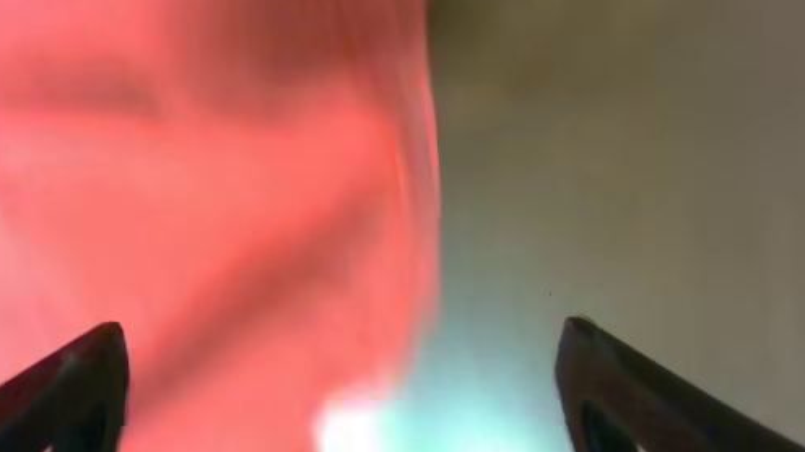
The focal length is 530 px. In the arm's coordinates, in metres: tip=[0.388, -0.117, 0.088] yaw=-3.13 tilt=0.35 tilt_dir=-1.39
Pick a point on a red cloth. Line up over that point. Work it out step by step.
Red cloth: at (127, 113)
Going straight down, the gripper lands at: (356, 241)
Error right in the picture ~ -0.085 m
Error up in the picture ~ 0.047 m
Picture right, in the arm's axes = (cos(yaw), sin(yaw)) = (cos(-3.13), sin(-3.13)) = (-1.000, -0.012)
Picture up, in the arm's axes = (-sin(yaw), cos(yaw)) = (0.012, -1.000)
Move = error right * picture right + error up * picture up = -0.085 * (-1.000, -0.012) + 0.047 * (0.012, -1.000) = (0.086, -0.046) m
Target = tip + move = (0.388, -0.117) + (0.086, -0.046) = (0.474, -0.163) m
Length of the move = sqrt(0.086**2 + (-0.046)**2) = 0.098 m
Already lined up (within 0.02 m)? 0.098 >= 0.02, so no
